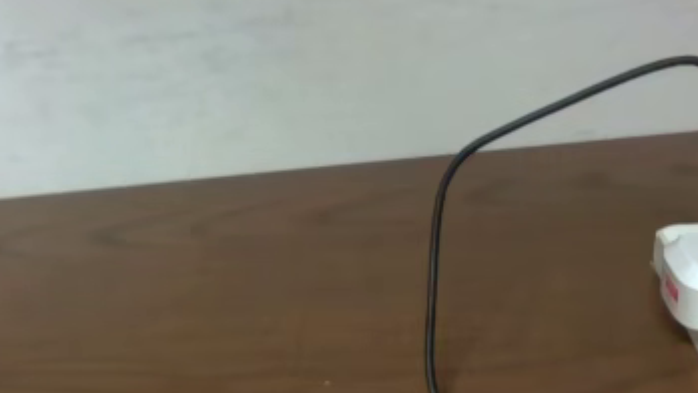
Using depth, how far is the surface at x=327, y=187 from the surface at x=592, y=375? It's about 321 mm.
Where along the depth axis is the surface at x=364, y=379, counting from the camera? It's roughly 354 mm from the lens.
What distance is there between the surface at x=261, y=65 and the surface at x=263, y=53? Looks like 11 mm.
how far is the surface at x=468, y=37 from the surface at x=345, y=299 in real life Approximately 274 mm.
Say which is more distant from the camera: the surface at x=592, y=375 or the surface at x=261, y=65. My answer is the surface at x=261, y=65.
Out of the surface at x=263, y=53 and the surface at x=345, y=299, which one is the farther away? The surface at x=263, y=53, I'd say.
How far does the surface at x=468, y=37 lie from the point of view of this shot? 575 mm.
